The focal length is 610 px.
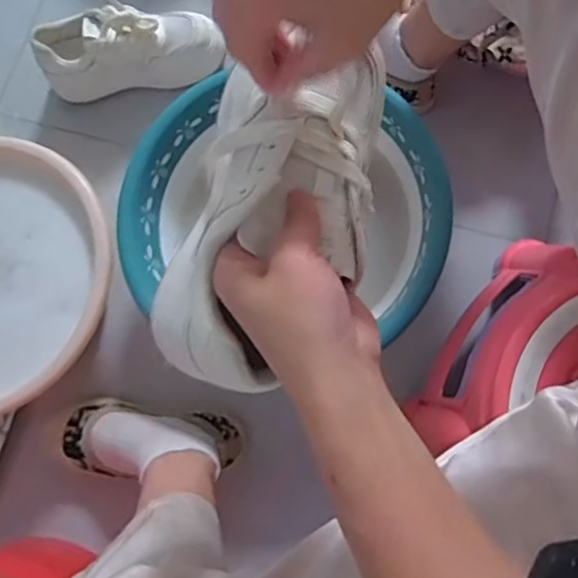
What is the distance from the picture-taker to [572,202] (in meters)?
0.471

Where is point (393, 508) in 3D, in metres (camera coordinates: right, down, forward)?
(0.046, 0.091, 0.270)

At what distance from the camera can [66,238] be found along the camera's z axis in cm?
77.0

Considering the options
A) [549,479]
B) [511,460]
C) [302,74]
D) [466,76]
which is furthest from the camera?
[466,76]

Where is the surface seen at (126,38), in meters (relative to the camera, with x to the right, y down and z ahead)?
(-0.206, -0.324, 0.773)

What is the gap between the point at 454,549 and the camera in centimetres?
27.0

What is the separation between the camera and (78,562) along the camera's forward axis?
737 millimetres

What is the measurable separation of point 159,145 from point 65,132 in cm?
23.1

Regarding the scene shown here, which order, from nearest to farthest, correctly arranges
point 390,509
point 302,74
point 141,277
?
point 390,509 → point 302,74 → point 141,277

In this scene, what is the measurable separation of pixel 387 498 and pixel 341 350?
65 millimetres

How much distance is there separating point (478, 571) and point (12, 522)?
2.270 ft

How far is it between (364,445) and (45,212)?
0.620 metres

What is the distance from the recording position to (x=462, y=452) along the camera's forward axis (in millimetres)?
460

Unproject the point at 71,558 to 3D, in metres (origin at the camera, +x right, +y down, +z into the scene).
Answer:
(-0.226, 0.281, 0.741)

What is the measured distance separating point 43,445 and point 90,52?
1.603ft

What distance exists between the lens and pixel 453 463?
0.454 metres

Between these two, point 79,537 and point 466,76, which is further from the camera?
point 466,76

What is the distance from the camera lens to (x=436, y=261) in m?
0.664

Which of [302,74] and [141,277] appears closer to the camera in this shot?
[302,74]

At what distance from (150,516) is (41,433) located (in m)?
0.312

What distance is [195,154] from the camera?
0.750 m

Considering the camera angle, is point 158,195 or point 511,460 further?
point 158,195

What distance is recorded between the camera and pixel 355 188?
1.101 ft
